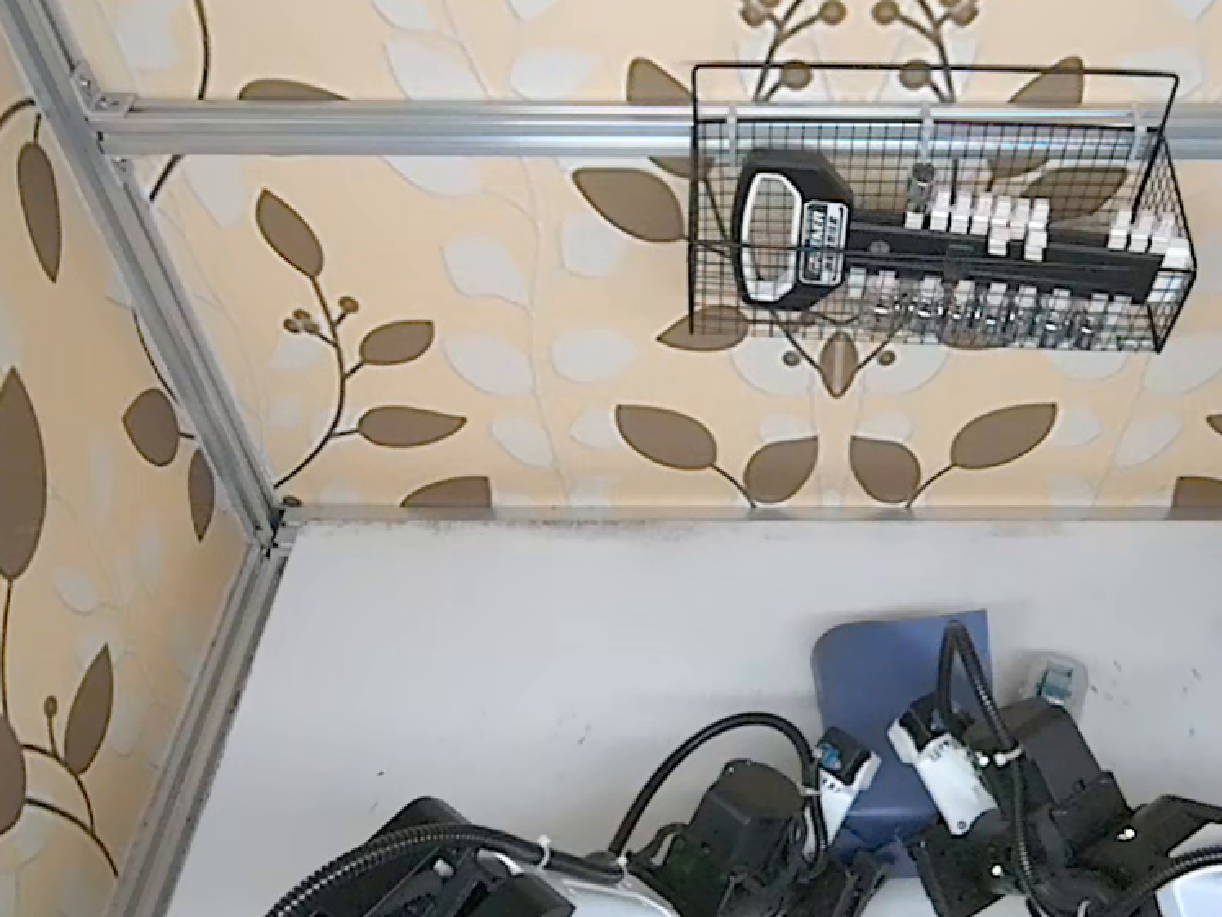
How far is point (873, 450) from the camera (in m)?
1.21
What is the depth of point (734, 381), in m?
1.14
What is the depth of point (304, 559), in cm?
122.1
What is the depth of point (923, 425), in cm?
118.1
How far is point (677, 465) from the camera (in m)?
1.22
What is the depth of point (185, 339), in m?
1.08
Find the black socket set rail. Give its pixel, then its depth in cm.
(801, 234), 85.1 cm
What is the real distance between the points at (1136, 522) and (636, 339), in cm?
53.8
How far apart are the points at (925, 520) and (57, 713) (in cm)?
80.5
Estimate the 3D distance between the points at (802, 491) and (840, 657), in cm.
25.4
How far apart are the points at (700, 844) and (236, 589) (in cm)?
71.2
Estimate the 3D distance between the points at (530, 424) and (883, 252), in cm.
44.9
